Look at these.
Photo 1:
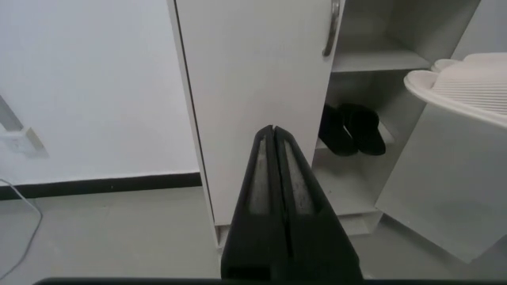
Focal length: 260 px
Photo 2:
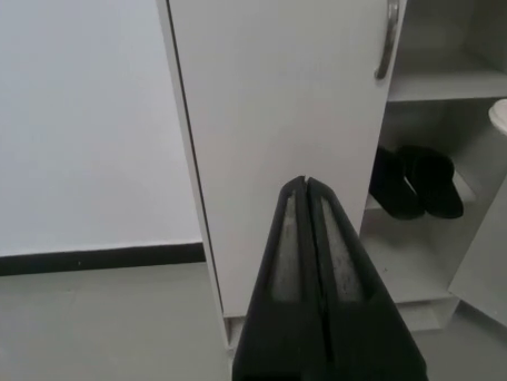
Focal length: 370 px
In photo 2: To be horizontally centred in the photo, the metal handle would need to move left.
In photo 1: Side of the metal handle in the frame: right.
